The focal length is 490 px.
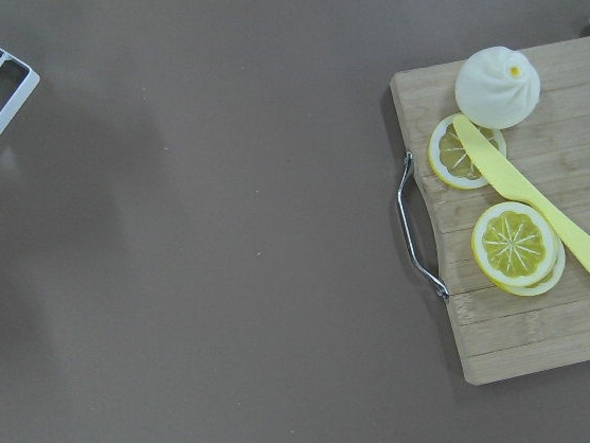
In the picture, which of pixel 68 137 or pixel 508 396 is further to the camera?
pixel 68 137

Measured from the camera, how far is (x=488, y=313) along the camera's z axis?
35.7cm

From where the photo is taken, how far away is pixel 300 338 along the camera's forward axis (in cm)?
36.2

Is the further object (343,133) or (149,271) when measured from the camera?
(343,133)

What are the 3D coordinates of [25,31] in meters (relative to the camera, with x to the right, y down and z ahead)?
(-0.219, -0.155, 0.401)

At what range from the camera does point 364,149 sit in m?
0.391

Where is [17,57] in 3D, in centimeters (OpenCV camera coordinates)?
(-22.4, -13.2, 39.6)

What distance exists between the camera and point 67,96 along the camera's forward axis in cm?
39.1

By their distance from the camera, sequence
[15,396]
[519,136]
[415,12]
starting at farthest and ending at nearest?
[415,12], [519,136], [15,396]

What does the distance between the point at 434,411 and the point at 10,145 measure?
0.380 m

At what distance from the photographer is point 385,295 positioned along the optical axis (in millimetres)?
370

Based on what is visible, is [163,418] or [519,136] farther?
[519,136]

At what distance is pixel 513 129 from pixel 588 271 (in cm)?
11.9

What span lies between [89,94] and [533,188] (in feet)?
1.142

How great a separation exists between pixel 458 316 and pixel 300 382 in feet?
0.406

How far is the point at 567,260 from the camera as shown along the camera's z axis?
0.366 m

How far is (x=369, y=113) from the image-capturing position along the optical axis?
39.7 centimetres

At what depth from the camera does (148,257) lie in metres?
0.370

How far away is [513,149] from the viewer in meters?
0.382

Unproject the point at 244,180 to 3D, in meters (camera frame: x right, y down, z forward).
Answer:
(-0.040, -0.032, 0.383)

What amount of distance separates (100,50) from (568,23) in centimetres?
38.6

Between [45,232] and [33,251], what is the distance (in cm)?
1.7

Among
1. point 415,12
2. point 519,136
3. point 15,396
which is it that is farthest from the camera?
point 415,12
